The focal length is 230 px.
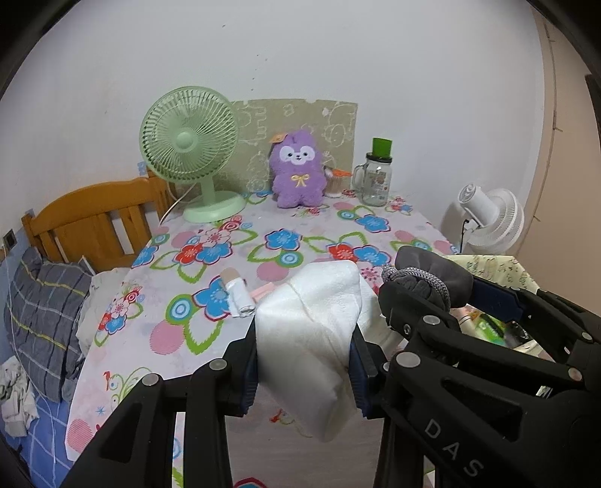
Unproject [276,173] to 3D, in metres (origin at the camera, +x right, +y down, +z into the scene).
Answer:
(-0.069, -0.231, 0.566)

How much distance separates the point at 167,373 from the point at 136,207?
0.62m

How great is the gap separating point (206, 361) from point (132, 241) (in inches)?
26.88

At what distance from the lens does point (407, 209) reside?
1.971 ft

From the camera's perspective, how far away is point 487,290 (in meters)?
0.10

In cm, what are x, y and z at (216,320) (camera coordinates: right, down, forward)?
(-11.8, 7.9, 29.4)

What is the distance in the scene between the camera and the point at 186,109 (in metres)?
0.33

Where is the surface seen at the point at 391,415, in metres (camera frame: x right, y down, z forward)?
(0.026, 0.045, 0.053)

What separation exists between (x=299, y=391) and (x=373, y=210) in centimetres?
56.5

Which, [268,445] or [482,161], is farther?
[482,161]

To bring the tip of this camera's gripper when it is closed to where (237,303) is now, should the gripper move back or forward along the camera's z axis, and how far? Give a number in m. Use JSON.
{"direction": "forward", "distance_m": 0.171}

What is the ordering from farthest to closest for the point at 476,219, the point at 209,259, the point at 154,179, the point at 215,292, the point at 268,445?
the point at 476,219
the point at 154,179
the point at 209,259
the point at 215,292
the point at 268,445

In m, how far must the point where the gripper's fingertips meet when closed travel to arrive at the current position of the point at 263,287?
0.21

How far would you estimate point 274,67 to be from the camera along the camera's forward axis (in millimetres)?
458

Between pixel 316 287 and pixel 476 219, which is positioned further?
pixel 476 219

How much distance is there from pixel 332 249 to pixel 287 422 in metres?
0.31

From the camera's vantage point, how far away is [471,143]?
632 mm

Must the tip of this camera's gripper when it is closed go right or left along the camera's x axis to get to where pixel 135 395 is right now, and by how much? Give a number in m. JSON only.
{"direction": "left", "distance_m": 0.055}

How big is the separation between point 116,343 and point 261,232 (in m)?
0.35

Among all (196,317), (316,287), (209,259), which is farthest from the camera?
(209,259)

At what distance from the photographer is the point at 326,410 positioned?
0.268 ft

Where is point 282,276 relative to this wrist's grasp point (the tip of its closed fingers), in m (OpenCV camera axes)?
(-0.033, -0.012, 0.238)

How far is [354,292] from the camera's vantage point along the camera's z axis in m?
0.11

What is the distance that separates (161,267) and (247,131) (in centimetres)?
43.5

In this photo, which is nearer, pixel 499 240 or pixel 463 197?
pixel 499 240

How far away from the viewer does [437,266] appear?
0.12m

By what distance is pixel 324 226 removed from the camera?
1.646ft
